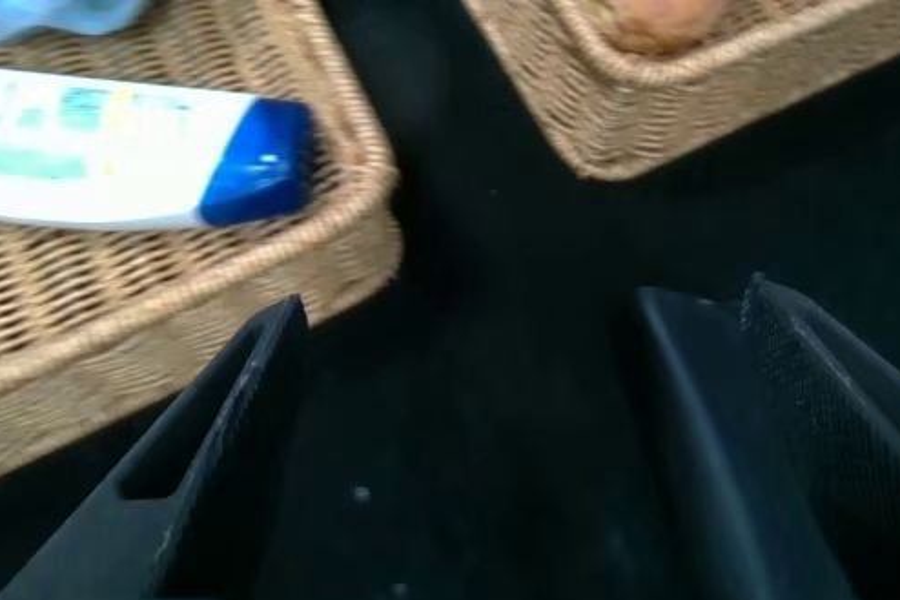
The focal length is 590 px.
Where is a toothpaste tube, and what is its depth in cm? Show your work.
Location: (88, 126)
Edge pixels: (97, 228), (112, 81)
Size in pixels = sqrt((112 - 97)**2 + (228 - 81)**2) = 148 px
Real size ~ 5.5 cm
Depth = focal length * real size / size in pixels = 590 * 5.5 / 148 = 21.9 cm
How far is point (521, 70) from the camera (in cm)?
27.0
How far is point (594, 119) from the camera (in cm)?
23.9
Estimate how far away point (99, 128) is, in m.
0.214
